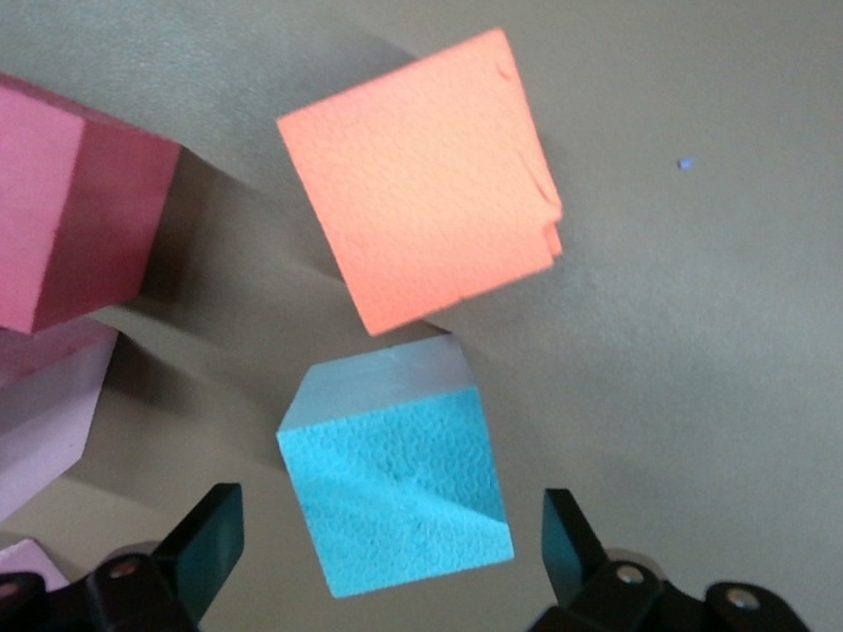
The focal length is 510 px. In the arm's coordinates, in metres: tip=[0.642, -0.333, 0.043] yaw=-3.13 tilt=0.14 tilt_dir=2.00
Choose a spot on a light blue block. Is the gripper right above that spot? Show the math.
Light blue block: at (397, 481)
Where the gripper would land: (393, 514)
Gap right in the picture ≈ 0.001 m
Gap up in the picture ≈ 0.020 m
Picture right, in the arm's axes = (cos(yaw), sin(yaw)) = (cos(-3.13), sin(-3.13)) = (-1.000, -0.012)
Picture up, in the arm's axes = (-sin(yaw), cos(yaw)) = (0.012, -1.000)
Move = gap right × picture right + gap up × picture up = 0.001 × (-1.000, -0.012) + 0.020 × (0.012, -1.000) = (-0.001, -0.020) m
Target = tip + move = (0.642, -0.333) + (-0.001, -0.020) = (0.641, -0.353) m
Distance to move = √((-0.001)² + (-0.020)²) = 0.02002 m
Lined up (within 0.02 m)? 0.02002 ≥ 0.02, so no
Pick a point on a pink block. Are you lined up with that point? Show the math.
Pink block: at (38, 408)
Where the gripper would land: (393, 514)
Gap right in the picture ≈ -0.113 m
Gap up in the picture ≈ 0.036 m
Picture right, in the arm's axes = (cos(yaw), sin(yaw)) = (cos(-3.13), sin(-3.13)) = (-1.000, -0.012)
Picture up, in the arm's axes = (-sin(yaw), cos(yaw)) = (0.012, -1.000)
Move = gap right × picture right + gap up × picture up = -0.113 × (-1.000, -0.012) + 0.036 × (0.012, -1.000) = (0.113, -0.035) m
Target = tip + move = (0.642, -0.333) + (0.113, -0.035) = (0.755, -0.368) m
Distance to move = √(0.113² + (-0.035)²) = 0.118 m
Lined up (within 0.02 m)? 0.118 ≥ 0.02, so no
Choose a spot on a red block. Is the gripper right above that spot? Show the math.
Red block: at (66, 210)
Where the gripper would land: (393, 514)
Gap right in the picture ≈ -0.082 m
Gap up in the picture ≈ 0.098 m
Picture right, in the arm's axes = (cos(yaw), sin(yaw)) = (cos(-3.13), sin(-3.13)) = (-1.000, -0.012)
Picture up, in the arm's axes = (-sin(yaw), cos(yaw)) = (0.012, -1.000)
Move = gap right × picture right + gap up × picture up = -0.082 × (-1.000, -0.012) + 0.098 × (0.012, -1.000) = (0.083, -0.097) m
Target = tip + move = (0.642, -0.333) + (0.083, -0.097) = (0.725, -0.430) m
Distance to move = √(0.083² + (-0.097)²) = 0.128 m
Lined up (within 0.02 m)? 0.128 ≥ 0.02, so no
